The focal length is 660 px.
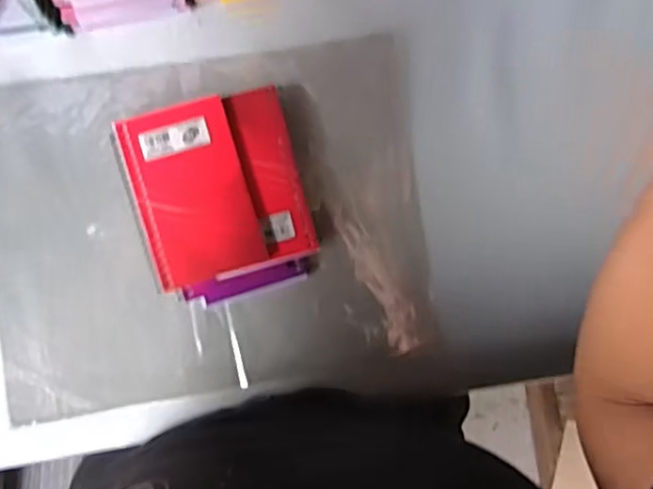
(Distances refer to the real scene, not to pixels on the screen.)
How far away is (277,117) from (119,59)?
5.35 inches

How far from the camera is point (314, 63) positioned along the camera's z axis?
52.5cm

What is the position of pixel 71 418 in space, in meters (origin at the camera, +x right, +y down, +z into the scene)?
(-0.189, 0.129, 0.488)

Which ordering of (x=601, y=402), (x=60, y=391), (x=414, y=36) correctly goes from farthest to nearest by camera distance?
(x=414, y=36)
(x=60, y=391)
(x=601, y=402)

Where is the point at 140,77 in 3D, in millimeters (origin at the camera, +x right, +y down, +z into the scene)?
(-144, -130, 511)

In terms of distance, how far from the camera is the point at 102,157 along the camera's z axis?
0.50 metres

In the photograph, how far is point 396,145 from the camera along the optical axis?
53.5 centimetres

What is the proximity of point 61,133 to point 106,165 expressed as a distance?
0.04 metres

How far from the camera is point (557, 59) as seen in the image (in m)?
0.54

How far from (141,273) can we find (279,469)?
9.31 inches

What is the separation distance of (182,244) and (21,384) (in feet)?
0.51

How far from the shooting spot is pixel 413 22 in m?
0.55

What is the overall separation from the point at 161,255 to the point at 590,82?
0.36 metres

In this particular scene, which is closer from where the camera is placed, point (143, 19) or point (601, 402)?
point (601, 402)

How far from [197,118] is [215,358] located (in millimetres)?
181

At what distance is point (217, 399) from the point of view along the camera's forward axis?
0.49 m

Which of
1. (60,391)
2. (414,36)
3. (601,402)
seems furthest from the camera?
(414,36)

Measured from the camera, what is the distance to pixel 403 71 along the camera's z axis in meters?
0.54

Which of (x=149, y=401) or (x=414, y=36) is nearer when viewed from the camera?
(x=149, y=401)

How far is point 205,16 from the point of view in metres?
0.52

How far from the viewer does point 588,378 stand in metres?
0.31

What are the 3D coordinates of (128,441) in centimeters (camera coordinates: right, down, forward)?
(-14.6, 14.5, 48.5)
